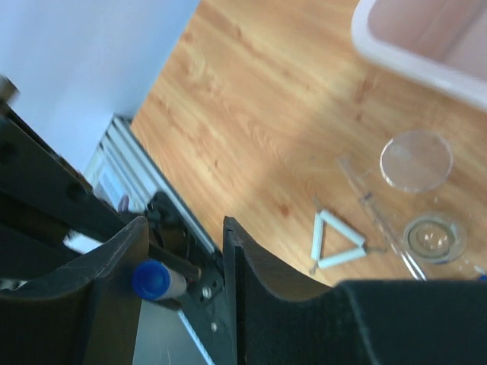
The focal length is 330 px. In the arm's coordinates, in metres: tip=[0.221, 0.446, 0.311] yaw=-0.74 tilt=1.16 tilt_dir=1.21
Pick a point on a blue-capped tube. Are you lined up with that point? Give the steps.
Blue-capped tube: pixel (151, 280)
Spot straight below the gripper: (358, 229)
Error right in the image ≈ 0.015 m (measured in the arm's xy plane; from this camera angle, the point appears left of the landing spot)
Error up in the image ≈ -0.020 m
Image right, in the arm's axes = (cos(yaw), sin(yaw)) = (cos(-0.74), sin(-0.74)) = (0.738, -0.674)
Image up, in the arm's axes = (-sin(yaw), cos(yaw)) = (0.674, 0.738)
Move = error right * image right + error up * image up = 0.015 * (0.738, -0.674) + (-0.020) * (0.674, 0.738) = (-0.002, -0.025) m
Goal = tip + move = (0.221, 0.446) + (-0.002, -0.025) = (0.219, 0.421) m
Length of the move = sqrt((-0.002)^2 + (-0.025)^2) = 0.025 m
Lined up (within 0.02 m)? 0.025 >= 0.02, so no
